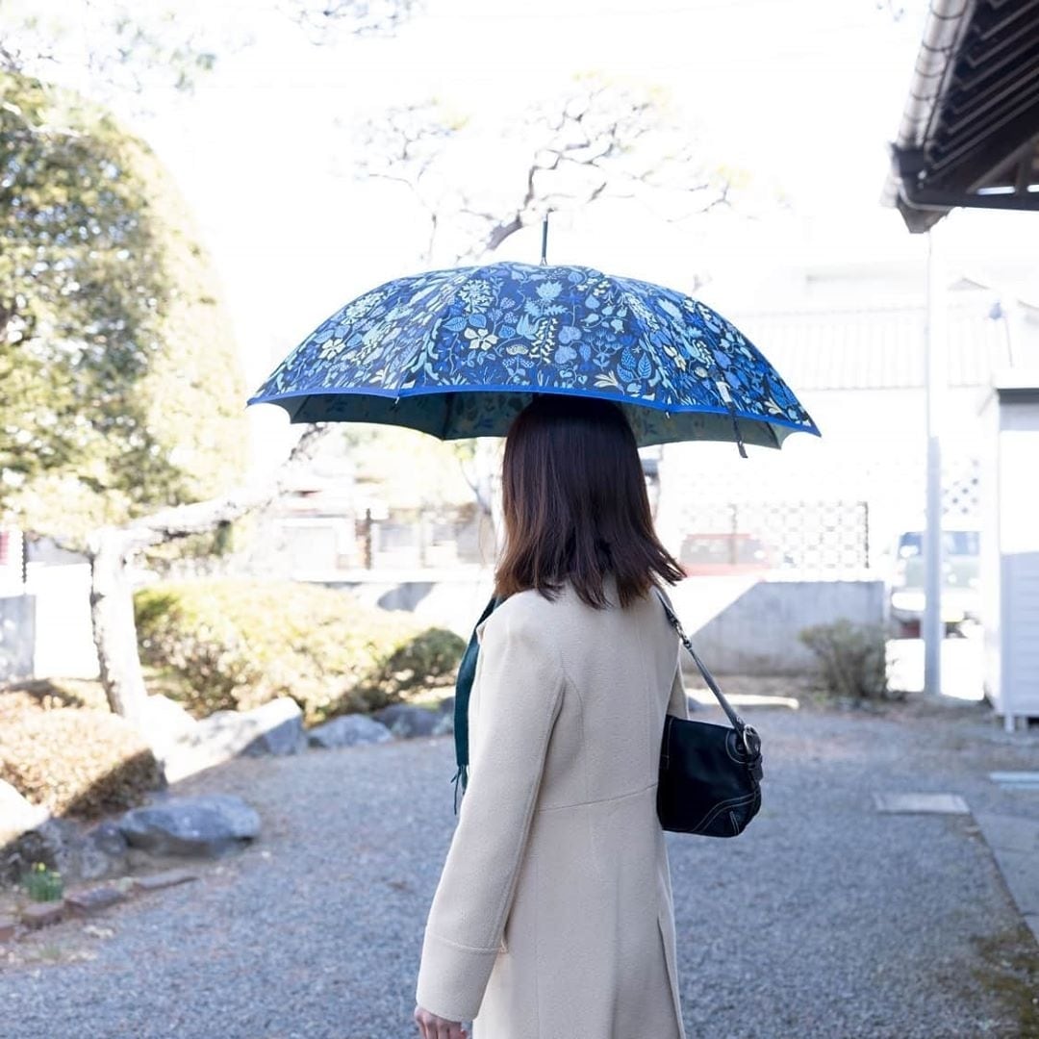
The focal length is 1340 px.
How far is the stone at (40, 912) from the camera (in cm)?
517.2
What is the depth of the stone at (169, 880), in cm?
577.3
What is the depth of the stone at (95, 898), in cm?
535.9
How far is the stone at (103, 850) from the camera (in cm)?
593.4
